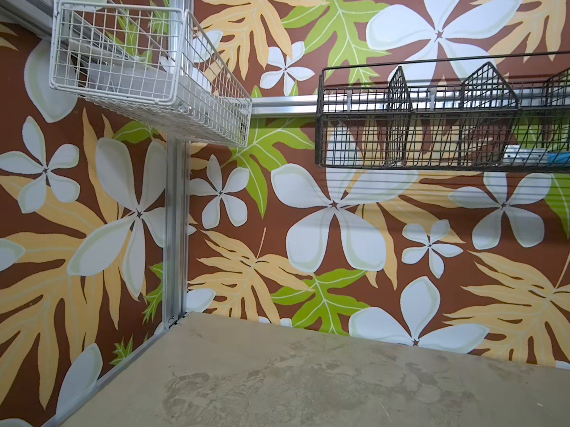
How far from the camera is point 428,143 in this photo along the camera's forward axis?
0.460 meters

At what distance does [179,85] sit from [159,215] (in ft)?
0.967

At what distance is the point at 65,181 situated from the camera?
0.304 meters

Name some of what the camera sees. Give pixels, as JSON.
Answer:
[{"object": "white wire basket", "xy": [150, 76]}, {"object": "black wire basket", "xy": [481, 118]}]

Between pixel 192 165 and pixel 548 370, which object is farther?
pixel 192 165

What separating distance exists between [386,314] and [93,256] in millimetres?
497

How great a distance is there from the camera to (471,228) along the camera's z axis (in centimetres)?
48.5

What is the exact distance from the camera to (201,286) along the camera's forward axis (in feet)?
1.859

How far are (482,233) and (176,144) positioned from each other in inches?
22.72

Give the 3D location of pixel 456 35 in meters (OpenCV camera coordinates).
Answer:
(0.277, -0.272, 0.460)

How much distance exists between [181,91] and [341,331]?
0.473 metres

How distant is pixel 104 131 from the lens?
0.358 metres

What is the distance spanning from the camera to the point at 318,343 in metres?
0.433

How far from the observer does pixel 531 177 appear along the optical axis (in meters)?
0.465

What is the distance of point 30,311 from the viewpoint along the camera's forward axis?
0.269 meters

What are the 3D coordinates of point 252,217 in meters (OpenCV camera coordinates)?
(-0.069, 0.008, 0.540)

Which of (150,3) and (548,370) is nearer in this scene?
(548,370)

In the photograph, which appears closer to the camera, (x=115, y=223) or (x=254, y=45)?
(x=115, y=223)
